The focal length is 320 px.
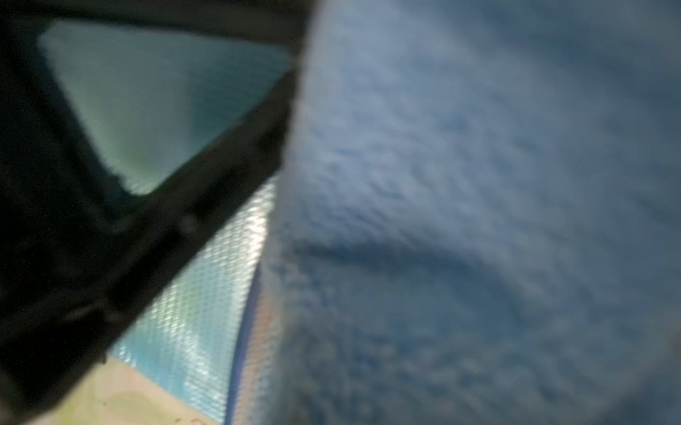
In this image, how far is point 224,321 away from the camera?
0.412 ft

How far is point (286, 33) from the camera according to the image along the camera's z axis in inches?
2.80

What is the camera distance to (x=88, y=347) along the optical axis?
63 millimetres

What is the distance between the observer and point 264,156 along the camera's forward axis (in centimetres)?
7.6

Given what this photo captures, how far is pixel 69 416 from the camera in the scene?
0.588ft

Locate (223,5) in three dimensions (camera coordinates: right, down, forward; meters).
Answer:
(-0.024, -0.039, 0.061)

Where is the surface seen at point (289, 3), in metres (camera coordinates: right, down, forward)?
(-0.011, -0.043, 0.068)

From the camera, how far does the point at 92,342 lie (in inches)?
2.51

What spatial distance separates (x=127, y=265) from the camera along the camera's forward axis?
0.064 m

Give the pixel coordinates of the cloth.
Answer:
(490, 197)

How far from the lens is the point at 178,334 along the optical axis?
136 mm
